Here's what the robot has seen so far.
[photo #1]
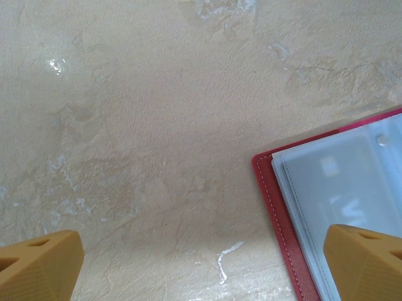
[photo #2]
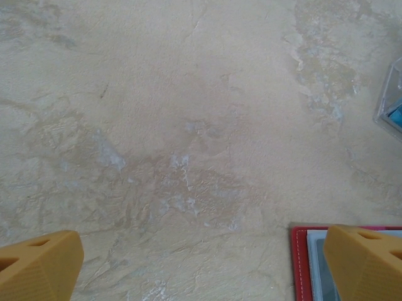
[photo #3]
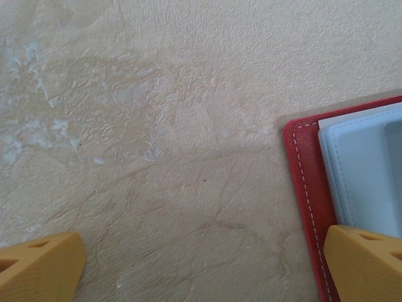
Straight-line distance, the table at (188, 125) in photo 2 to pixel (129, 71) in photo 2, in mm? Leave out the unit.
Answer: 66
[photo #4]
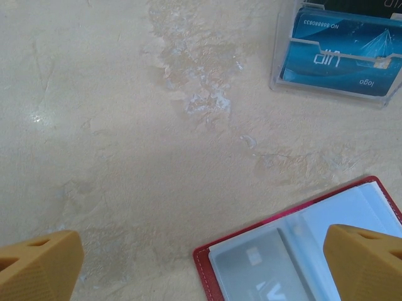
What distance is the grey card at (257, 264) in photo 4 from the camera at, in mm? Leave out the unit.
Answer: 171
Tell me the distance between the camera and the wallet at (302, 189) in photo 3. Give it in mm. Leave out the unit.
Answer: 96
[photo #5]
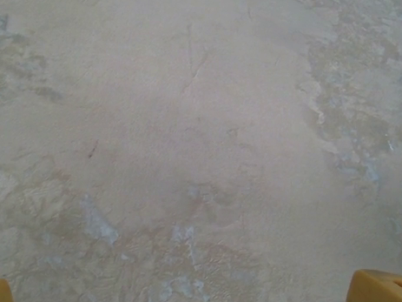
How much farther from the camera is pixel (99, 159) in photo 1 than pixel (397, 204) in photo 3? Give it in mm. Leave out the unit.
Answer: 78
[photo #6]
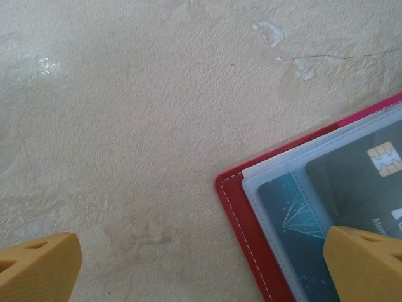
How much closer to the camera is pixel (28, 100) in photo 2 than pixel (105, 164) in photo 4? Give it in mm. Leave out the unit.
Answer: 32
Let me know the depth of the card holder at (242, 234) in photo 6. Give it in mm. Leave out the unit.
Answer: 105
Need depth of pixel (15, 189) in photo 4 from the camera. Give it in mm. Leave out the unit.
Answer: 200
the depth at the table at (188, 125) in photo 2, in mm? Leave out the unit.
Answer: 202
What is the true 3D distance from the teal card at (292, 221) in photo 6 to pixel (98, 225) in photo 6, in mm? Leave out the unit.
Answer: 85
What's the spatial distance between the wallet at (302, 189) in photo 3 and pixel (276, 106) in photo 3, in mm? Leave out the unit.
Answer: 34
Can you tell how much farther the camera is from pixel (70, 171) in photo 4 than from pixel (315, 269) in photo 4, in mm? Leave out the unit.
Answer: 32
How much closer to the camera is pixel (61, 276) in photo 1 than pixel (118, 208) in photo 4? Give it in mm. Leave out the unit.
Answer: 110
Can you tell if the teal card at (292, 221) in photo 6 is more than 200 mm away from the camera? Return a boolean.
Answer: False
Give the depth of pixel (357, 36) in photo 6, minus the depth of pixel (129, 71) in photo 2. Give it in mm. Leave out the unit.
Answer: -94
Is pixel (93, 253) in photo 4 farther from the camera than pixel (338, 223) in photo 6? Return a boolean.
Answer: True
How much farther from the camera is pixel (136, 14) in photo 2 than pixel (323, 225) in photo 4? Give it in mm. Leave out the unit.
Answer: 41
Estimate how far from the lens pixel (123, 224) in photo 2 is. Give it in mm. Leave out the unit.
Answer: 168
